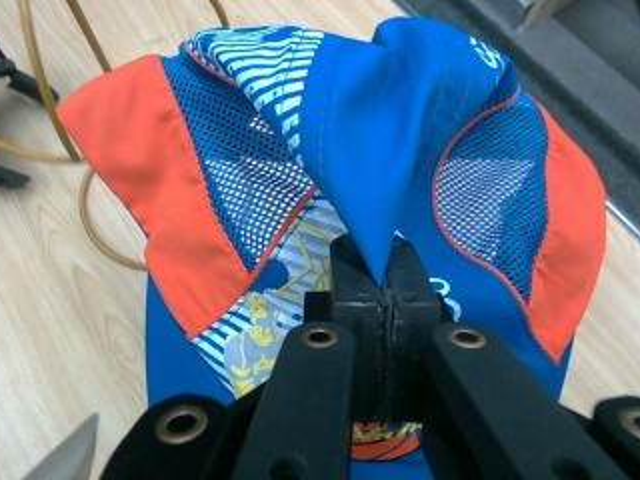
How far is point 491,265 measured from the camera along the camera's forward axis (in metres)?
0.13

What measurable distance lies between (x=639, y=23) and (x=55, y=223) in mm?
1908

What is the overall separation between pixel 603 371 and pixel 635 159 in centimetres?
115.7

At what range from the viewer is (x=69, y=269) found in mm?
388

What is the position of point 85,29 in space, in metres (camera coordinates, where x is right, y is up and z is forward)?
(-0.265, 0.239, 0.494)

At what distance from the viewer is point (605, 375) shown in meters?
0.39

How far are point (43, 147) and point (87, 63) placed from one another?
0.12 metres

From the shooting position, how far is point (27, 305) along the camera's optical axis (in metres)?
0.37

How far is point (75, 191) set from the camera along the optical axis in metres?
0.42

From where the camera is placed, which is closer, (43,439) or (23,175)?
(43,439)

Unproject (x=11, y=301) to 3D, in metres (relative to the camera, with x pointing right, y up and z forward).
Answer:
(-0.262, -0.052, 0.374)

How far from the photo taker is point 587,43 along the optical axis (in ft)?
4.70

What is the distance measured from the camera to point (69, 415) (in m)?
0.34

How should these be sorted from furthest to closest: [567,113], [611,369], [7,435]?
[567,113] → [611,369] → [7,435]

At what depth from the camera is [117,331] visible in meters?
0.37

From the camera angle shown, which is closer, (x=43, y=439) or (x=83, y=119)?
(x=83, y=119)

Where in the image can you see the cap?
[349,171]

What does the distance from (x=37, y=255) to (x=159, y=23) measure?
307 millimetres
